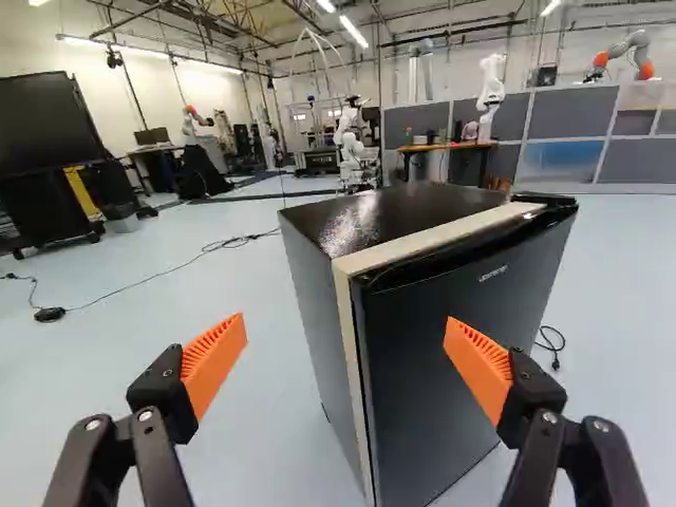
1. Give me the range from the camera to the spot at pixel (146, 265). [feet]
Approximately 8.2 feet.
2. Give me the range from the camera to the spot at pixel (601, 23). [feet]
Approximately 17.4 feet.
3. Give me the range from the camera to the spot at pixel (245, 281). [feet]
Approximately 6.6 feet.
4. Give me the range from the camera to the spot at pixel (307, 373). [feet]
Approximately 3.8 feet.
